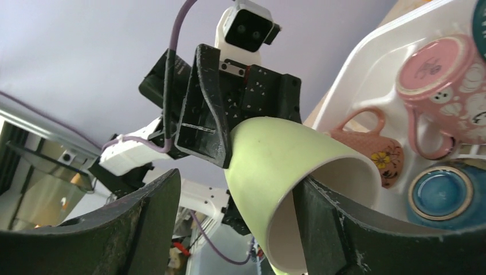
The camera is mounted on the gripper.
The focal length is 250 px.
Input: Would at least one of these be false in the camera view: 'the dotted pink cup is left of the gripper', 'the gripper is right of the dotted pink cup'?
Output: yes
Input: To get the dotted pink cup sharp after focusing on the light green mug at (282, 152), would the focus have to move closer in?
Output: no
Input: If they were matching objects, which would take up fewer pixels in this wrist-camera shot, the dotted pink cup or the light green mug?
Output: the dotted pink cup
Input: If this photo were rotated 180 degrees, which would then sit nearer the top edge, the light green mug or the dotted pink cup?
Output: the light green mug
Input: Should someone who says the dotted pink cup appears left of the gripper in the wrist camera view be corrected?
Output: yes
